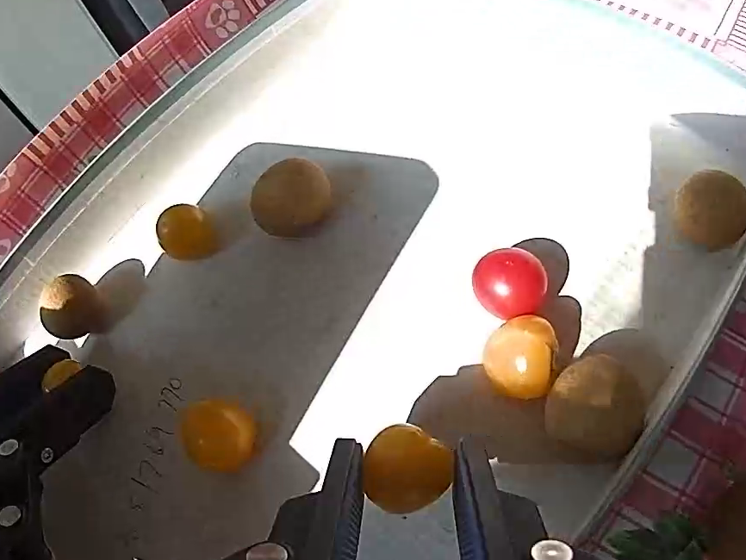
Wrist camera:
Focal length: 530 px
If the tan fruit at x=597, y=404 were pushed a little toward the left edge of the frame, would it get farther from the centre?
No.
After img = np.flipud(img), which side of the pale round fruit at x=290, y=198 is the red cherry tomato at x=506, y=280 on, right or left?
Right.
If you stood behind the camera looking the way it points, which hand would be on the side of the tan fruit at x=597, y=404: right or left?
Right.
If this photo were cropped to just its left half, would most of the red cherry tomato at x=506, y=280 survive the crop?
No.
If fog creeps into the image from the top edge, which of the tan fruit at x=597, y=404 or the pale round fruit at x=290, y=198 is swallowed first?
The pale round fruit.
